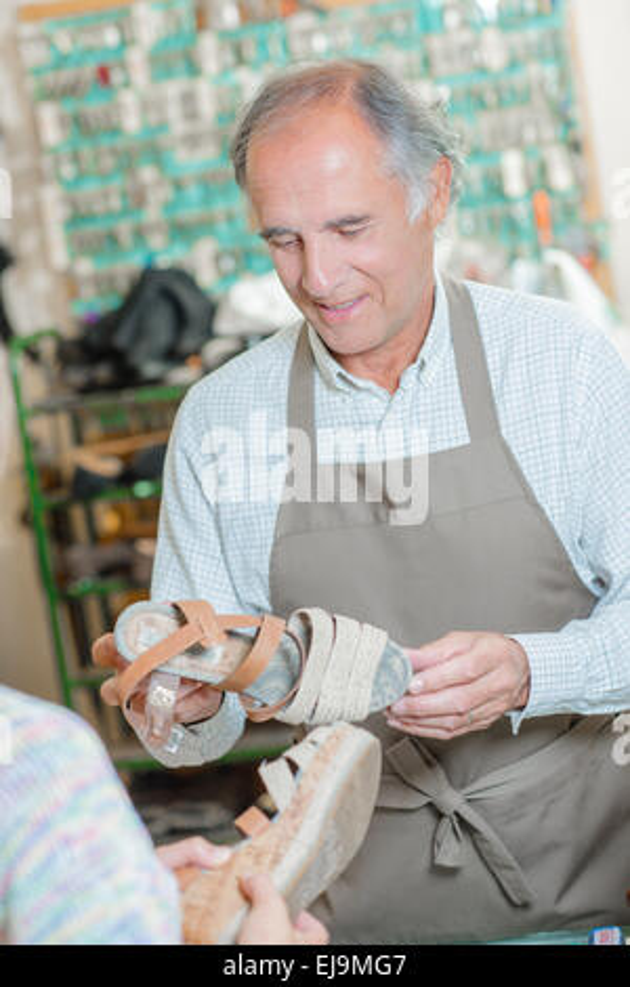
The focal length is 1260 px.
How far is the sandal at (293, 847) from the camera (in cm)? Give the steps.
Edges: (364, 729), (212, 944)
Physical size ≈ 25.2 cm
Size in pixels = √((364 - 212)² + (944 - 729)²) = 263 px
Distance from the camera = focal length × physical size / size in pixels = 1260 × 25.2 / 263 = 120.7 cm
